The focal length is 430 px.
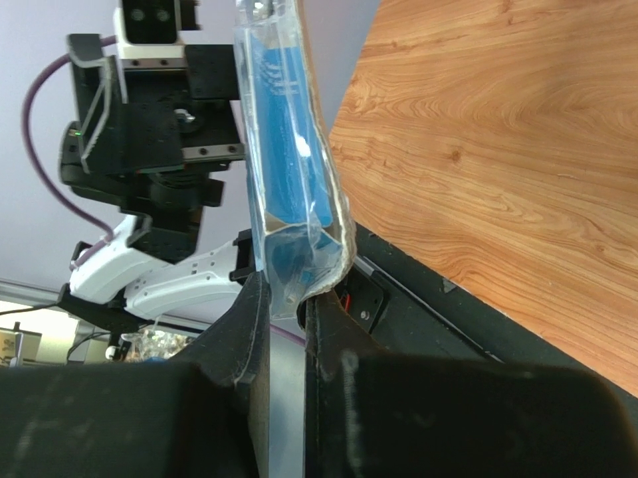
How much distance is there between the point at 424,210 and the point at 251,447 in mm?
433

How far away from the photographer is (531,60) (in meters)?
0.403

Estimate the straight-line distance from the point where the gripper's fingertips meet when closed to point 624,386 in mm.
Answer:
241

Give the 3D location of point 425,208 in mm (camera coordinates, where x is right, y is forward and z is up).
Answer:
(115, 479, 33)

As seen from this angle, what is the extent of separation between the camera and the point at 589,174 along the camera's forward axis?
32.7cm

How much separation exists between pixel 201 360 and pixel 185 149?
23.9cm

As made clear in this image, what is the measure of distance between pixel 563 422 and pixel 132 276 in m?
0.514

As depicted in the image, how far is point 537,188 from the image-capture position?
0.361 metres

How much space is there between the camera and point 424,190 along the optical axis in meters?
0.490

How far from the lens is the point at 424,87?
54.2cm

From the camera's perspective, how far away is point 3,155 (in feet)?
2.130

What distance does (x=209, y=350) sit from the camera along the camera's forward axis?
83mm

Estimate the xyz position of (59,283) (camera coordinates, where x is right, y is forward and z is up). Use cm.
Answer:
(-47.2, 74.2, -8.2)

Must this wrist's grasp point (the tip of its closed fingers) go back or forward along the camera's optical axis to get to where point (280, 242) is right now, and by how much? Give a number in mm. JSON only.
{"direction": "back", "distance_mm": 26}

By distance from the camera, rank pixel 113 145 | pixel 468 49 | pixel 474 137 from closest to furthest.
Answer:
pixel 113 145
pixel 474 137
pixel 468 49

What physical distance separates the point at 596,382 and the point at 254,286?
0.336 ft

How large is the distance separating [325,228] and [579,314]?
0.260m

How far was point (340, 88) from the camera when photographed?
777mm

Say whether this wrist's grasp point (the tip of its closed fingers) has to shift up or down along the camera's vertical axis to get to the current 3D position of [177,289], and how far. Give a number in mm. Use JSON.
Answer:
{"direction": "down", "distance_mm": 48}

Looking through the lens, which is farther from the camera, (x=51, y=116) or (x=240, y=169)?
(x=240, y=169)

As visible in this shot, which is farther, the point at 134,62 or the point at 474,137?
the point at 474,137

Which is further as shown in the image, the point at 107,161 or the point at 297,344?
the point at 297,344

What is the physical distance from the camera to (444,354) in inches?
15.62

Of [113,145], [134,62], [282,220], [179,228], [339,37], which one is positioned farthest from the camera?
[339,37]

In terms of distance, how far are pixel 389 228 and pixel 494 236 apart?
157 millimetres

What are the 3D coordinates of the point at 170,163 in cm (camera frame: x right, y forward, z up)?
(-9.7, 27.1, 4.9)

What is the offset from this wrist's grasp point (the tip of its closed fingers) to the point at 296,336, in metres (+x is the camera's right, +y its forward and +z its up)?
(-0.024, 0.509, -0.134)
